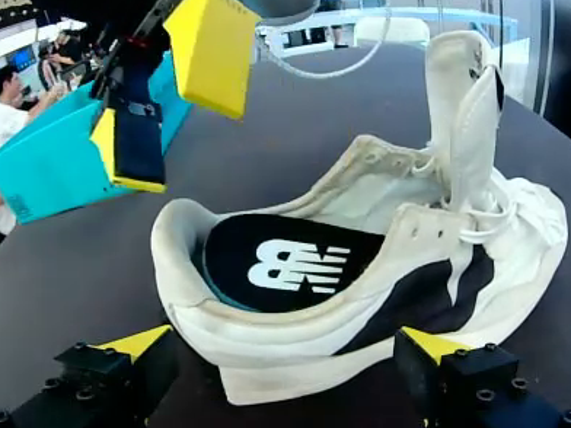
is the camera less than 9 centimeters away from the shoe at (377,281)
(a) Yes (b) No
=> b
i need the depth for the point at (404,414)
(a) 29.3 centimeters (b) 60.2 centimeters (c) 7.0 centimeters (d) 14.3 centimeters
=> d
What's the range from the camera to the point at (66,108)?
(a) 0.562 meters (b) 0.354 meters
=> a
